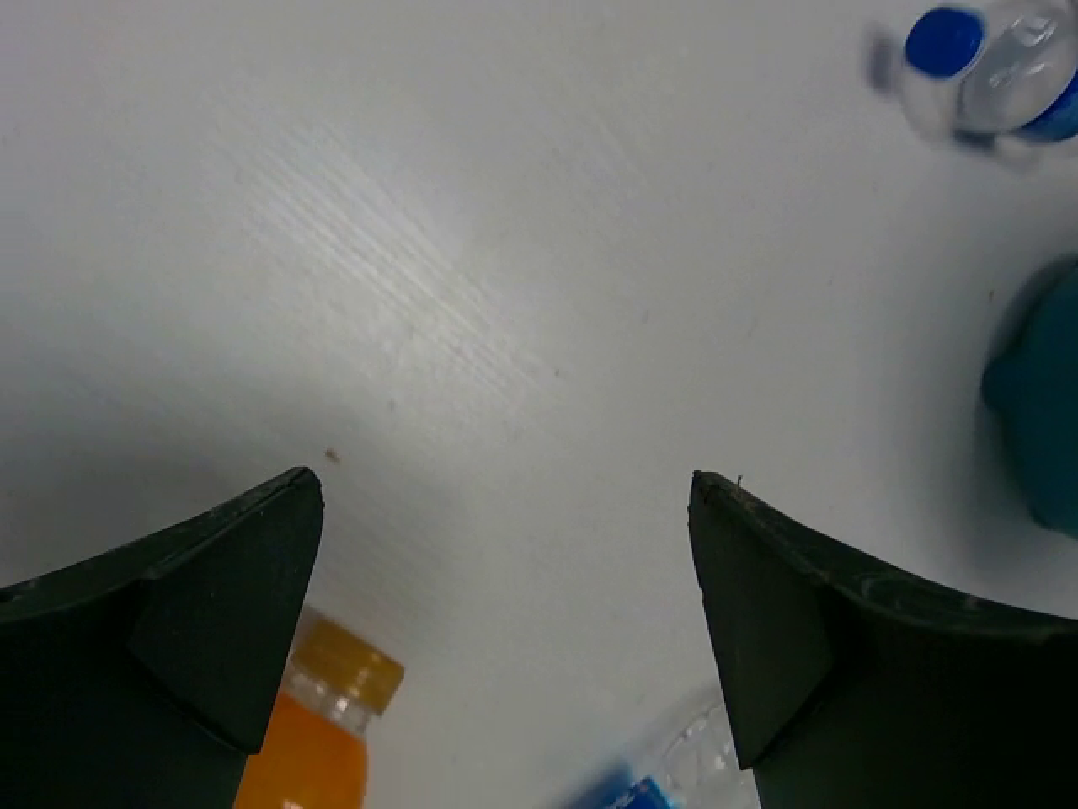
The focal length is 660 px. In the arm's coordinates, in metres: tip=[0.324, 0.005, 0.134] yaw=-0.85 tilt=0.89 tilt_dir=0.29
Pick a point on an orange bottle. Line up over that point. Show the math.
Orange bottle: pixel (339, 683)
Going straight down, the gripper lands at: (370, 425)
Gap right in the image ≈ -0.019 m
Gap up in the image ≈ -0.097 m
Image right, in the arm's axes = (cos(yaw), sin(yaw)) = (cos(-0.85), sin(-0.85)) = (0.660, -0.751)
Image up, in the arm's axes = (-sin(yaw), cos(yaw)) = (0.751, 0.660)
Move = gap right × image right + gap up × image up = -0.019 × (0.660, -0.751) + (-0.097) × (0.751, 0.660) = (-0.085, -0.050) m
Target = tip + move = (0.324, 0.005) + (-0.085, -0.050) = (0.239, -0.045) m
Distance to move = √((-0.085)² + (-0.050)²) = 0.099 m
Lined up before moving (within 0.02 m)? 0.099 ≥ 0.02, so no
